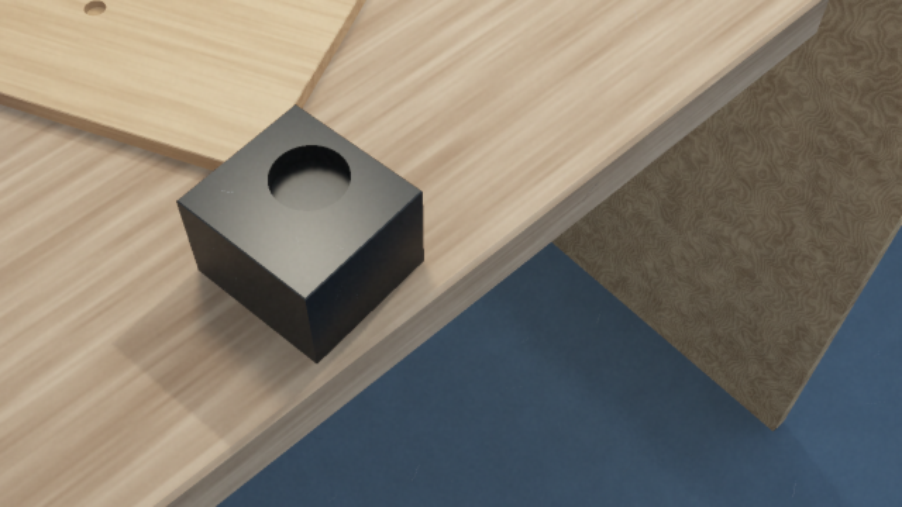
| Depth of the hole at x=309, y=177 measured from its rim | 0.3 in |
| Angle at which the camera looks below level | 56 degrees |
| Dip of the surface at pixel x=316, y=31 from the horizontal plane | 0 degrees |
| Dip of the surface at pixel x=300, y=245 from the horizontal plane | 0 degrees |
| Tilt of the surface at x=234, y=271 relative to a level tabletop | 90 degrees |
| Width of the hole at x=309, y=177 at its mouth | 1.1 in |
